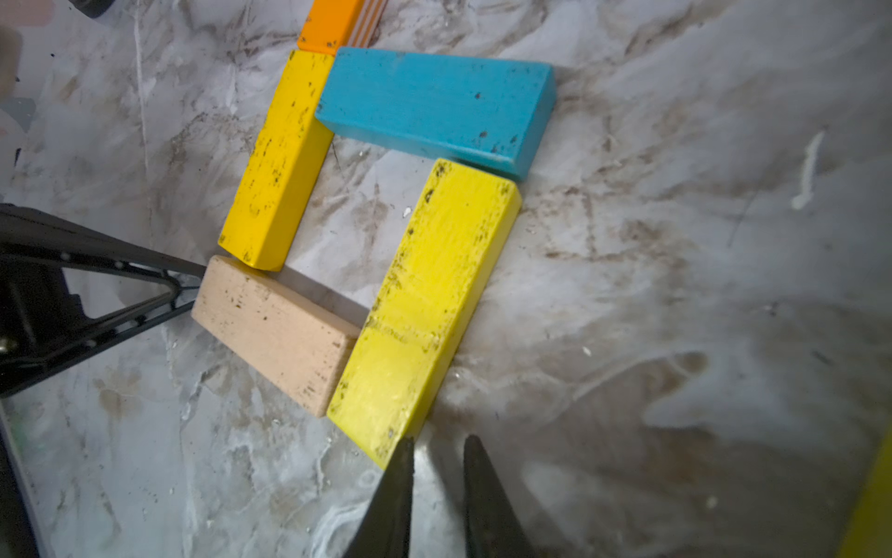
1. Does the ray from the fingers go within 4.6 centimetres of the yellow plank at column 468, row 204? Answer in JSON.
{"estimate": false}
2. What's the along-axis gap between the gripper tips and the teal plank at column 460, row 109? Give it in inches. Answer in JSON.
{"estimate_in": 2}
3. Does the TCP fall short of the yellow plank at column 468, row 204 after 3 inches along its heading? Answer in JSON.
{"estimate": false}
